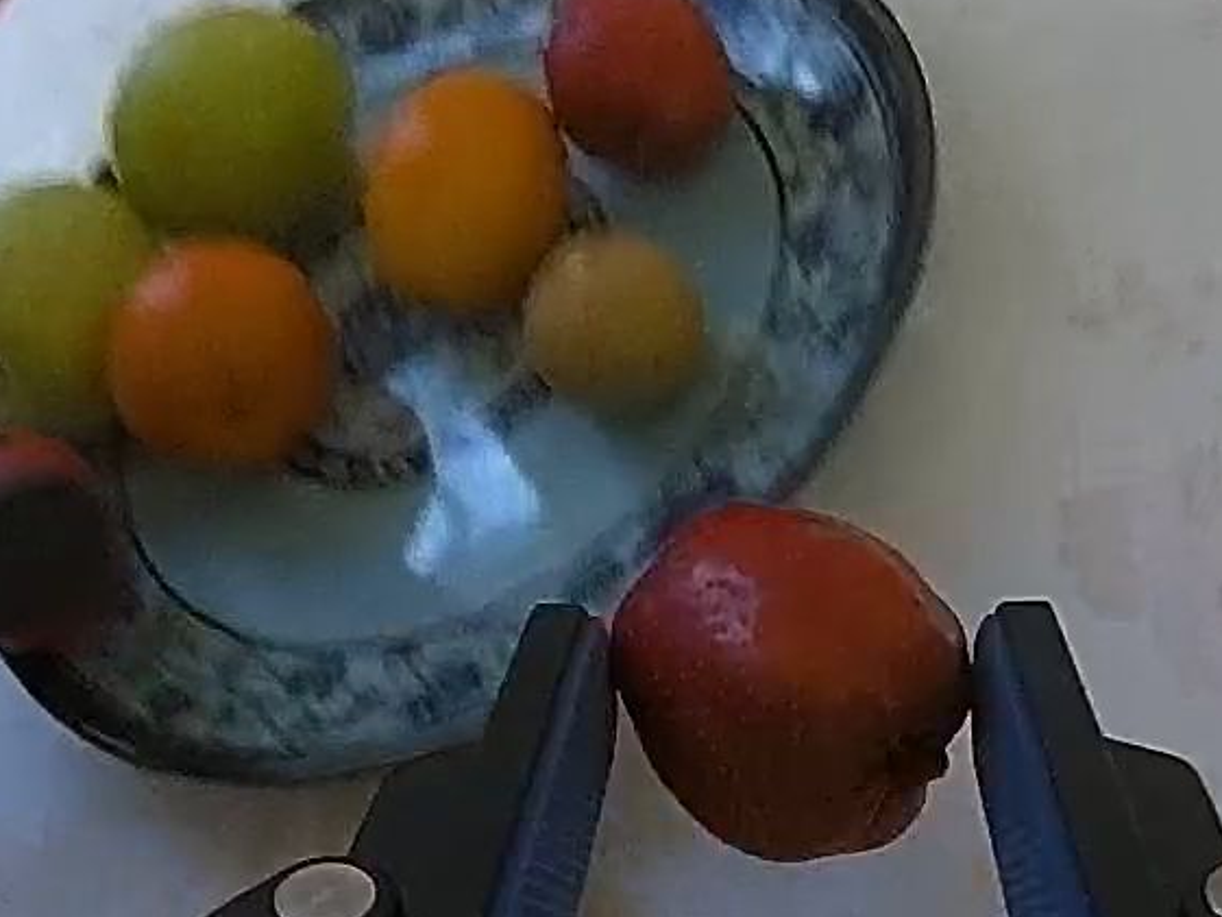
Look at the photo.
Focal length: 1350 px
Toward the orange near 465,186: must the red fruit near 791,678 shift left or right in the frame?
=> left
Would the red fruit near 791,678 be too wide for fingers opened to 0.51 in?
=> yes
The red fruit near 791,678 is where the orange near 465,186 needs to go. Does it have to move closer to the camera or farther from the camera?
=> closer
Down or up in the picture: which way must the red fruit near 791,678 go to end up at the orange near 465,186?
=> up
